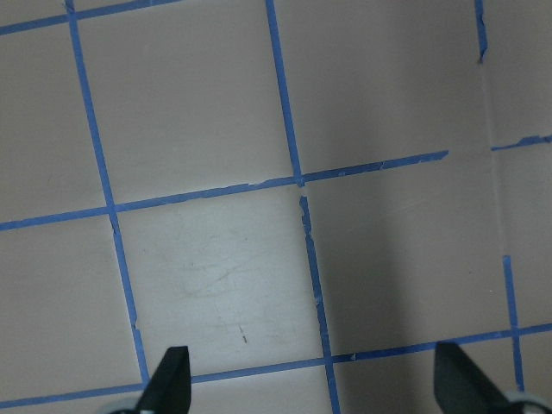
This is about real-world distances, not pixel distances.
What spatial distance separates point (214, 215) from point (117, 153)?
14.3 cm

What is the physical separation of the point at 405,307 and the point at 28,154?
0.52 metres

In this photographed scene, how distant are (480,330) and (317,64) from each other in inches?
15.58

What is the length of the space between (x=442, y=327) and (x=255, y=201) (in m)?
0.29

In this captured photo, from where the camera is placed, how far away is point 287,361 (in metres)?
0.52

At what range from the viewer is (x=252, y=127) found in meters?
0.49

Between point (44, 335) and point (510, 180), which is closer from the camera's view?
point (510, 180)

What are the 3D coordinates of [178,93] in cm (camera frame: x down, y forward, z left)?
(-14.2, 49.2, 12.2)

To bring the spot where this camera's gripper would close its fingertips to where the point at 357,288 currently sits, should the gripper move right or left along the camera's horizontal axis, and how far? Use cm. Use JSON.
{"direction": "right", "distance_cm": 8.9}

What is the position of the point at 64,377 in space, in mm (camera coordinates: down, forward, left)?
(225, 532, 286)

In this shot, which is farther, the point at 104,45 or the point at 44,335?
the point at 44,335

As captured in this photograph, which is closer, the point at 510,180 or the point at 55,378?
the point at 510,180

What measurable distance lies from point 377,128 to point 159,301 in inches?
13.90

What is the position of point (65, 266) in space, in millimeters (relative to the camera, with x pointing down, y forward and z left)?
(74, 516, 274)

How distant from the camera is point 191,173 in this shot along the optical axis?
0.50m

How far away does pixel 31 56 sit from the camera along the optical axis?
1.612 ft

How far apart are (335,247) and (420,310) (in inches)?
5.42

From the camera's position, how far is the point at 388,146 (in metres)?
0.49

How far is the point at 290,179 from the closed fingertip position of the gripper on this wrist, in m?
0.35

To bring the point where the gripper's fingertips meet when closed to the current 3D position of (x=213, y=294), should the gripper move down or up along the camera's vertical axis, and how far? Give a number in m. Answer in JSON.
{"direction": "down", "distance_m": 0.053}

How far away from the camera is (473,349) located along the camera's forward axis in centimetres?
51.7

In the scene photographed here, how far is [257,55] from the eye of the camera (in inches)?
19.13

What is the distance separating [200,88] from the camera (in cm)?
49.1

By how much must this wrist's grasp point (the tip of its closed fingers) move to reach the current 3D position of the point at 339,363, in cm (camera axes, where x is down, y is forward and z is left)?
(14.5, 36.2, -6.7)

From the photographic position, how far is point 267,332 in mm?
520
